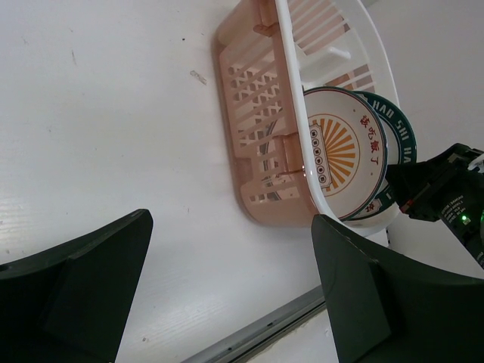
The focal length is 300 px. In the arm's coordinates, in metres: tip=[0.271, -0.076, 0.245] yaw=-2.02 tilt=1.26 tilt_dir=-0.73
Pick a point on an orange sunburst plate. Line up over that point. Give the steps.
Orange sunburst plate: pixel (340, 151)
Spot straight below the gripper: (94, 242)
Gap right in the image ≈ 0.269 m
Gap up in the image ≈ 0.134 m
Image right, in the arm's axes = (cos(yaw), sin(yaw)) = (cos(-2.02), sin(-2.02)) = (-0.434, -0.901)
Image up, in the arm's axes = (-sin(yaw), cos(yaw)) = (0.901, -0.434)
Move = gap right × image right + gap up × image up = 0.269 × (-0.434, -0.901) + 0.134 × (0.901, -0.434) = (0.004, -0.301) m
Target = tip + move = (0.271, -0.076) + (0.004, -0.301) = (0.275, -0.377) m
Distance to move = √(0.004² + (-0.301)²) = 0.301 m
Lined up before the move (within 0.02 m)? 0.301 ≥ 0.02, so no
